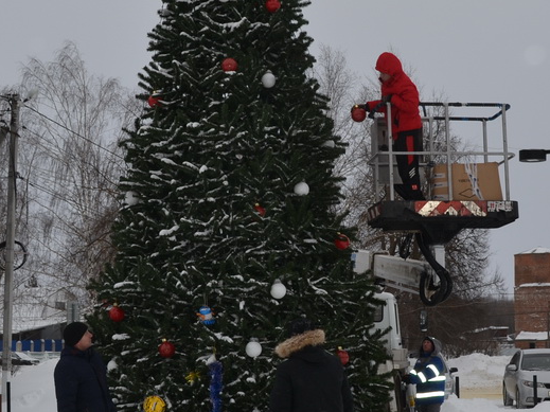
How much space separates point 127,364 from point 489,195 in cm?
530

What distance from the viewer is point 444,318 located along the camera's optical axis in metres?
45.6

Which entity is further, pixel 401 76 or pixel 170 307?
pixel 401 76

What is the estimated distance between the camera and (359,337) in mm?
9334

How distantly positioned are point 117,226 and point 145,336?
1.24 meters

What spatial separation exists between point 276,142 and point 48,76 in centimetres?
3216

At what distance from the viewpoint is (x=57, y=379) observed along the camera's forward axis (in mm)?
8367

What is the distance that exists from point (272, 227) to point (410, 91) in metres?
3.45

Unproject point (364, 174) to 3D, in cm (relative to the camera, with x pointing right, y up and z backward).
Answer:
(283, 101, -3332)

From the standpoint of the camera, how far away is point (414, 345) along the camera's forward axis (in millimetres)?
47379

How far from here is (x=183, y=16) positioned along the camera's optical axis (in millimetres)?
10018

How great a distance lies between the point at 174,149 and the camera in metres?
9.73

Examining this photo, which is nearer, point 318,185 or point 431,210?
point 318,185

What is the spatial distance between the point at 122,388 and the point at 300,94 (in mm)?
3154

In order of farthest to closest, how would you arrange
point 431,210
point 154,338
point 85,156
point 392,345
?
point 85,156 > point 392,345 > point 431,210 > point 154,338

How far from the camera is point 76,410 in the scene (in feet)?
27.9

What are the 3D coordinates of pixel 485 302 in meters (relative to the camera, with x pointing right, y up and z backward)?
(10.08, -4.61, -49.84)

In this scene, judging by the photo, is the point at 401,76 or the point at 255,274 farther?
the point at 401,76

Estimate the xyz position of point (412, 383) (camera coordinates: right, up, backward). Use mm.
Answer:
(2110, -2727, -16004)

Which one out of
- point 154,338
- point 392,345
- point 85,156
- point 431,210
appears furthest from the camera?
point 85,156

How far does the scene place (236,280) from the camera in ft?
30.2

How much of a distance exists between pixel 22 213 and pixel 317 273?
124 ft

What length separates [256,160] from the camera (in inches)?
376
